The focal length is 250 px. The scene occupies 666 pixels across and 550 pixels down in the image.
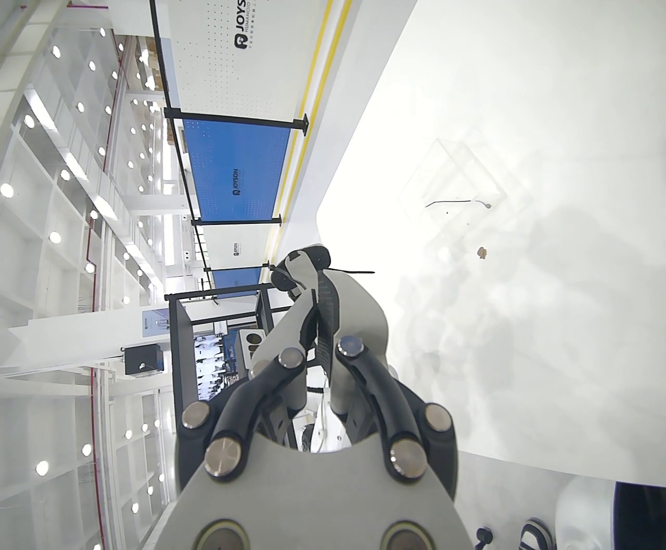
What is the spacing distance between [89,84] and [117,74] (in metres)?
0.925

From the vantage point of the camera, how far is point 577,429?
217 mm

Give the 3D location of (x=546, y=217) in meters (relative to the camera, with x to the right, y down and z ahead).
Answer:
(0.210, -0.050, 0.232)

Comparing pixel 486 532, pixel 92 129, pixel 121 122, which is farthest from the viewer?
pixel 121 122

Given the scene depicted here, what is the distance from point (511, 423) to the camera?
28.2 cm

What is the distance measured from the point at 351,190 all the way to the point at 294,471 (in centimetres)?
58.4

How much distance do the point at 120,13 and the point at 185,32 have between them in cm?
373.8

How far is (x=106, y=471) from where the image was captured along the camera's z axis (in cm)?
282.1

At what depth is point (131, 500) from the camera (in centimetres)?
321.9

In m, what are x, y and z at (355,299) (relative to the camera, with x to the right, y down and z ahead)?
(0.011, 0.012, 0.101)

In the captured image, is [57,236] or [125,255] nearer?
[57,236]

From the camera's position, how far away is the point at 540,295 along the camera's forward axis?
24.4 centimetres

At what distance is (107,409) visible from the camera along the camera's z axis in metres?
3.069

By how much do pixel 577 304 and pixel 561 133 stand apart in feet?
0.511

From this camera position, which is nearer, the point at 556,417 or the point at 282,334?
the point at 282,334

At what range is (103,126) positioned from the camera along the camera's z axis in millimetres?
3850

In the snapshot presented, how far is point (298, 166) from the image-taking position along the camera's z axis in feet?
7.380

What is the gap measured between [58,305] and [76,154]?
1.967m

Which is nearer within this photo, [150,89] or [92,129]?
[92,129]

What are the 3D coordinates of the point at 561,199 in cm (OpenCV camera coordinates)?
(21.3, -6.5, 21.8)

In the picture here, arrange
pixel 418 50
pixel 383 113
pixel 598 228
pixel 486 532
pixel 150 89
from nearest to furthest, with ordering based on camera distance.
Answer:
1. pixel 598 228
2. pixel 418 50
3. pixel 383 113
4. pixel 486 532
5. pixel 150 89

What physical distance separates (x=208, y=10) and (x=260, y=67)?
356 millimetres

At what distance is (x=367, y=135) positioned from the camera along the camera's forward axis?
1.667 feet
